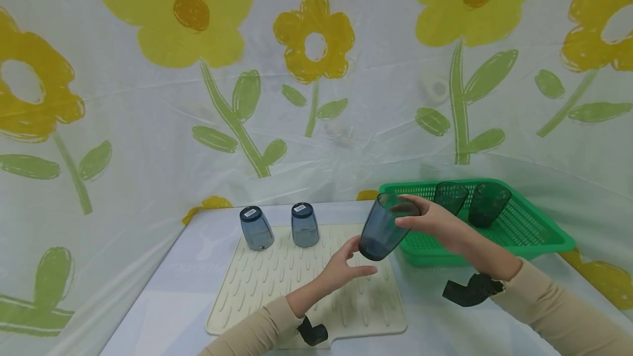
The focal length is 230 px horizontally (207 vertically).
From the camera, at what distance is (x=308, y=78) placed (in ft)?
1.902

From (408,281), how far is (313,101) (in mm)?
535

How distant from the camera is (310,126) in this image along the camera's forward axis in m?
0.645

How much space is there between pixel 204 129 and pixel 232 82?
16.0cm

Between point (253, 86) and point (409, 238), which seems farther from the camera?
point (253, 86)

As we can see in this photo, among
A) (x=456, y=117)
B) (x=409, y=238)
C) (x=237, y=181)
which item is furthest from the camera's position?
(x=237, y=181)

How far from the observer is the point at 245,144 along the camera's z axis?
0.668 meters

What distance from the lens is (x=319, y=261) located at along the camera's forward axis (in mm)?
585

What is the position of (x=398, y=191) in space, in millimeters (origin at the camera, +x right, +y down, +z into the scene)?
(240, 47, 697)

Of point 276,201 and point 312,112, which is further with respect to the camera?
point 276,201

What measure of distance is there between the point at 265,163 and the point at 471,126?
1.984ft

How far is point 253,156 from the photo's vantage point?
0.688m

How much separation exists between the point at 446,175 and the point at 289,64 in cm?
58.4

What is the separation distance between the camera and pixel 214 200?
0.772 metres

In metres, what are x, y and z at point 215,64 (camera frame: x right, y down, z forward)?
(-0.243, -0.297, 0.549)

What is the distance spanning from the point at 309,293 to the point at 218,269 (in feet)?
1.002

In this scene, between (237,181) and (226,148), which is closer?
(226,148)

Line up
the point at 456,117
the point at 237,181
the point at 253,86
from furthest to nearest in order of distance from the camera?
the point at 237,181
the point at 456,117
the point at 253,86

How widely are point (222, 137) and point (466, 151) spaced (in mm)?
709

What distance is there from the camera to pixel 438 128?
66.3 cm

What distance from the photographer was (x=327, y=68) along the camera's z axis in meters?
0.569

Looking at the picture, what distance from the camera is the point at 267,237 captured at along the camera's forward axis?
0.613m

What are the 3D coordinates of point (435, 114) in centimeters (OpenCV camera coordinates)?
(32.3, -19.2, 64.1)
